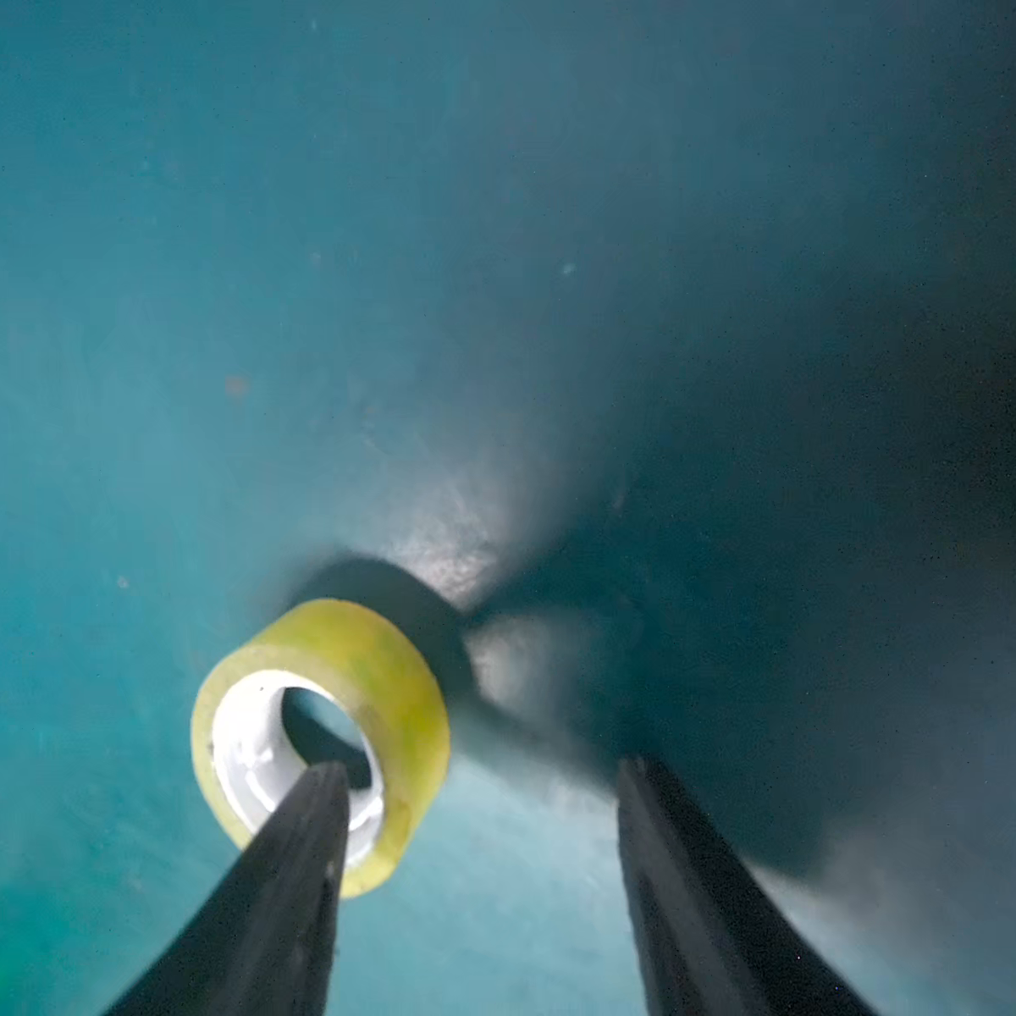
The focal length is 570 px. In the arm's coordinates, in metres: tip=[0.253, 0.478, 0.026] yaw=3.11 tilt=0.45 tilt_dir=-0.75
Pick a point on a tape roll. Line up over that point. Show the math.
Tape roll: at (360, 670)
Where the gripper would land: (488, 778)
Error right in the picture ≈ -0.017 m
Error up in the picture ≈ 0.023 m
Picture right, in the arm's axes = (cos(yaw), sin(yaw)) = (cos(3.11), sin(3.11)) = (-1.000, 0.032)
Picture up, in the arm's axes = (-sin(yaw), cos(yaw)) = (-0.032, -1.000)
Move = error right * picture right + error up * picture up = -0.017 * (-1.000, 0.032) + 0.023 * (-0.032, -1.000) = (0.016, -0.024) m
New position = tip + move = (0.253, 0.478) + (0.016, -0.024) = (0.269, 0.454) m
Distance to move = sqrt(0.016^2 + (-0.024)^2) = 0.029 m
Lined up before moving (within 0.02 m)? 0.029 >= 0.02, so no
